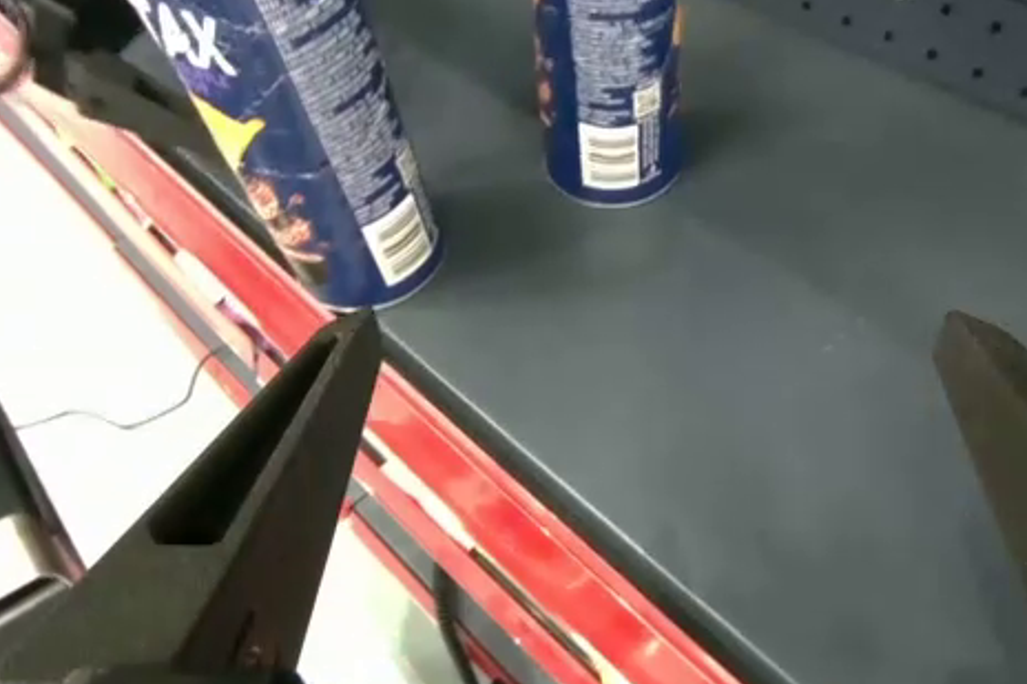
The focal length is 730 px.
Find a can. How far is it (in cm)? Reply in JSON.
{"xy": [255, 23], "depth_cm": 19.3}
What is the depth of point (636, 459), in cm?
25.4
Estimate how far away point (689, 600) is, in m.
0.224
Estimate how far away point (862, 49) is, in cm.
38.2
